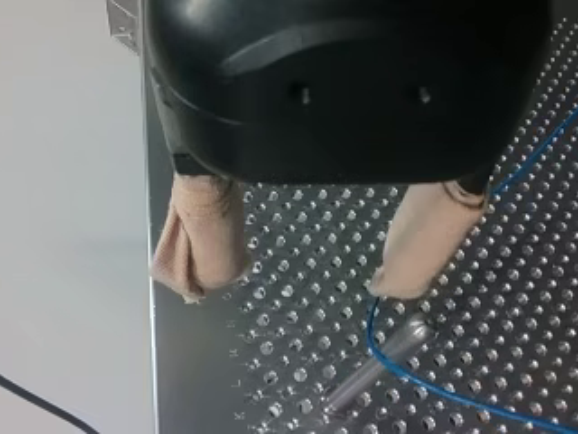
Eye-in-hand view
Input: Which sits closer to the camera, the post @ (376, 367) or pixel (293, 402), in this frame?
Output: the post @ (376, 367)
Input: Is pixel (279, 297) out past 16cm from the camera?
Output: yes
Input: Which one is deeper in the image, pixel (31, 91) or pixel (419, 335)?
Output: pixel (31, 91)
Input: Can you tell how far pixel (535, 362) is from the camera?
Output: 39.5cm
